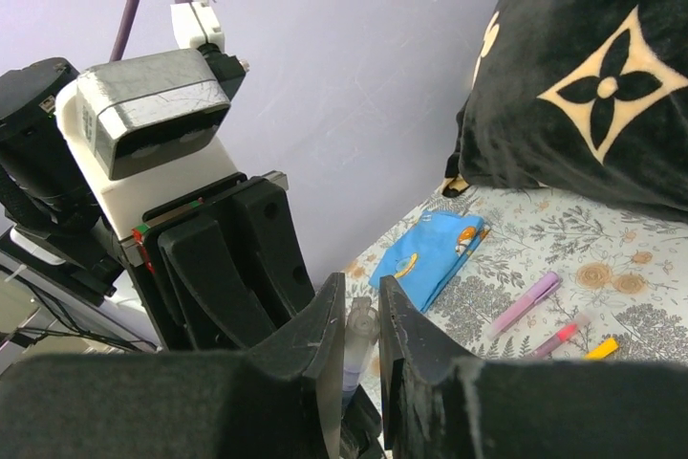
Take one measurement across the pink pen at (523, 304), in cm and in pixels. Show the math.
Physical size ≈ 11.6 cm
Edges: (487, 337), (557, 275)
Size in the image = √((557 - 487)² + (337 - 275)²) = 94 px
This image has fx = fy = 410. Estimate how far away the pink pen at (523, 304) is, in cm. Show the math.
Depth = focal length × physical size / size in the image = 410 × 11.6 / 94 = 50.6 cm
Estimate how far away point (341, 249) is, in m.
0.86
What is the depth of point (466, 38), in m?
0.78
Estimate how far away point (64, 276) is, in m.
0.45
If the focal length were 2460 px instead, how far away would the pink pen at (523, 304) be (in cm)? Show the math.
Depth = focal length × physical size / size in the image = 2460 × 11.6 / 94 = 303.6 cm
